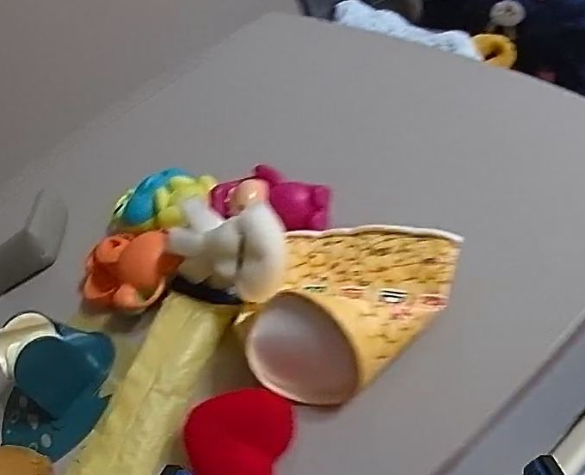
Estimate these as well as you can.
Give the depth of the surface at (39,471) relative to the camera. Measure in centimetres. Round it.
~21 centimetres

Distance of the surface at (265,136) from the lens, in centimetres? Round it.
~38 centimetres

The surface at (395,365) is how far from the camera, in centimetres? Round it.
~22 centimetres

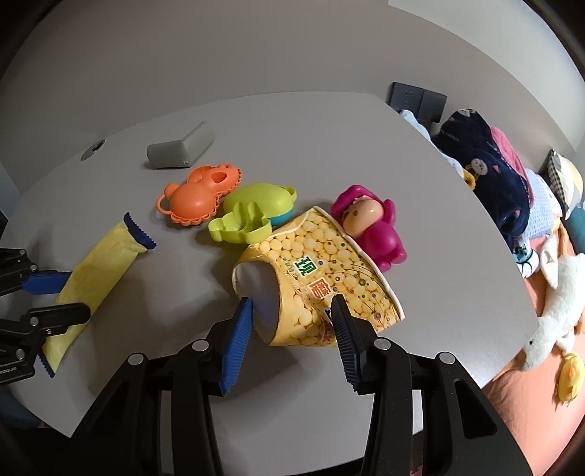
Give the depth of the surface at (408,142) relative to the camera. Measure in centimetres. Round it.
~26 centimetres

Distance of the surface at (382,132) from the lens, in centimetres? Round it.
~27 centimetres

The surface at (322,370) is how far from the camera, in centimetres? Round it.
~12 centimetres

